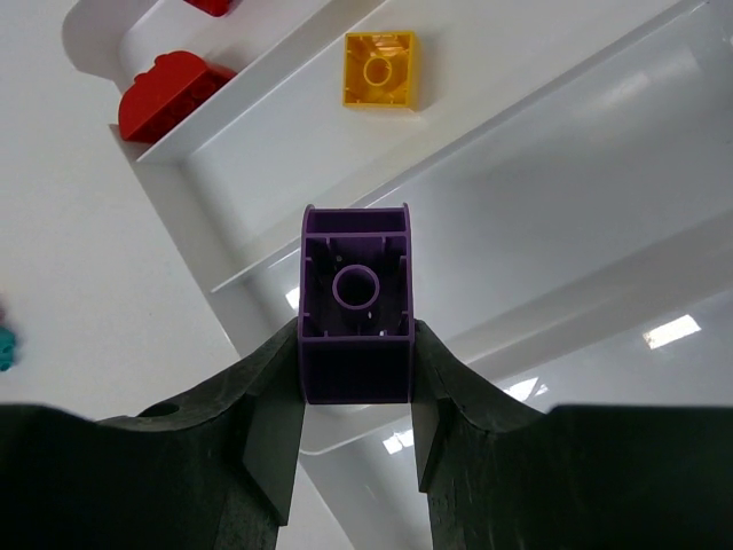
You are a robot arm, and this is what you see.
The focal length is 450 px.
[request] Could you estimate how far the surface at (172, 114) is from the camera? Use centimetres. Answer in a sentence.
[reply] From where the picture was taken, the surface at (172, 114) is about 23.6 centimetres away.
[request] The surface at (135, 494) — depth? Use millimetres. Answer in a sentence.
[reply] From the viewpoint of this photo, the surface at (135, 494) is 48 millimetres away.
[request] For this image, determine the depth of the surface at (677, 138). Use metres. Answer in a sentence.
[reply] The surface at (677, 138) has a depth from the camera of 0.193 metres.
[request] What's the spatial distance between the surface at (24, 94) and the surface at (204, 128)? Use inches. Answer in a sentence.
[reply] The estimated distance from the surface at (204, 128) to the surface at (24, 94) is 5.9 inches.
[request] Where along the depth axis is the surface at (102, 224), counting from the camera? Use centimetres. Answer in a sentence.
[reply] The depth of the surface at (102, 224) is 29.4 centimetres.
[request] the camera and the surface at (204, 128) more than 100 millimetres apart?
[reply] Yep.
